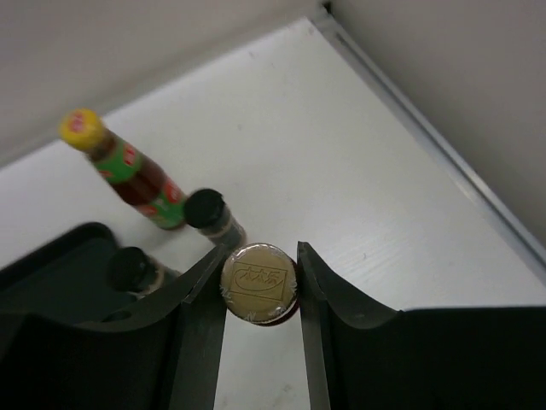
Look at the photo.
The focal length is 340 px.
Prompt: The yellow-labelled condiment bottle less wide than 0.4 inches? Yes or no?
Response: no

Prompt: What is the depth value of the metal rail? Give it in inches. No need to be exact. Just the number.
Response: 16

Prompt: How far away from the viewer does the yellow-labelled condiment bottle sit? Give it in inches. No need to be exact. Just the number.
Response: 4

